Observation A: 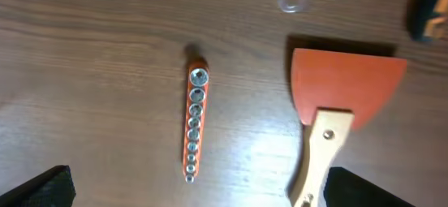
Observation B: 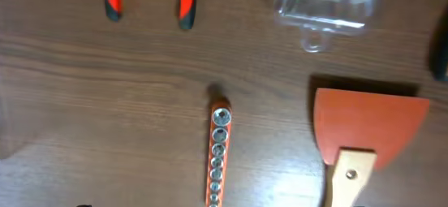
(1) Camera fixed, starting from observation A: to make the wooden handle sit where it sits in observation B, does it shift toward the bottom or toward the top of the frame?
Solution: toward the bottom
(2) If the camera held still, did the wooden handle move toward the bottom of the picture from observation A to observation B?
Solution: yes
